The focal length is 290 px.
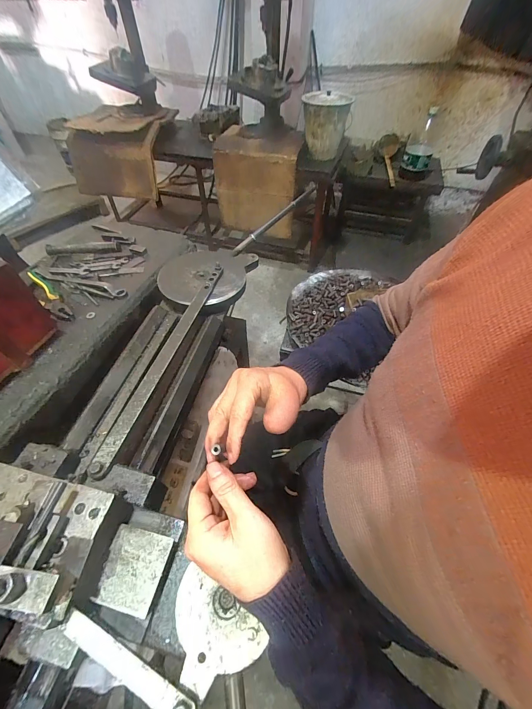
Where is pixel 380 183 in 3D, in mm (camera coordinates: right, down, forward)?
(849, -1275, 2145)

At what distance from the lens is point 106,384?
48.5 centimetres

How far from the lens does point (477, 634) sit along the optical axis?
169mm

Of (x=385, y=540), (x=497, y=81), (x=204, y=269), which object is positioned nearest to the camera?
(x=385, y=540)

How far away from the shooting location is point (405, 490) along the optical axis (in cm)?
22.9

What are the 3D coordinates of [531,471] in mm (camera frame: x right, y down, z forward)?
(140, 62, 151)

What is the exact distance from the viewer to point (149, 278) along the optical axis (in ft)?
2.279

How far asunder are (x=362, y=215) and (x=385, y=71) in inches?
32.44

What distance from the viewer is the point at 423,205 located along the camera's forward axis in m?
2.262

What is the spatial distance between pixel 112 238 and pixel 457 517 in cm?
90.4

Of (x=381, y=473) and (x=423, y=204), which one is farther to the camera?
(x=423, y=204)

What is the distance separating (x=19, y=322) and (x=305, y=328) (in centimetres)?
58.6

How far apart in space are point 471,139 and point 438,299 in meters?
2.578

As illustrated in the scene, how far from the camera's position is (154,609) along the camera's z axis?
286mm

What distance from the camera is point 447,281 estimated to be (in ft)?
0.840

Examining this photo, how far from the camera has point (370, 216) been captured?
222.3 centimetres

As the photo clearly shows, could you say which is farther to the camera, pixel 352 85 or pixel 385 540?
pixel 352 85

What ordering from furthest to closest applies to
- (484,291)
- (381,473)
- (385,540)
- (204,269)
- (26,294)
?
(204,269), (26,294), (381,473), (385,540), (484,291)

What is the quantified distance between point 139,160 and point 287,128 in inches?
34.03

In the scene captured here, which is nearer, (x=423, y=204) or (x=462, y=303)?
(x=462, y=303)

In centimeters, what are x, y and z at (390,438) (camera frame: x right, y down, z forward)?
(11.2, 7.5, 25.9)

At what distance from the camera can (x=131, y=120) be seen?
1660 mm

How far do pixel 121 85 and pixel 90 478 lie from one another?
2.103 m
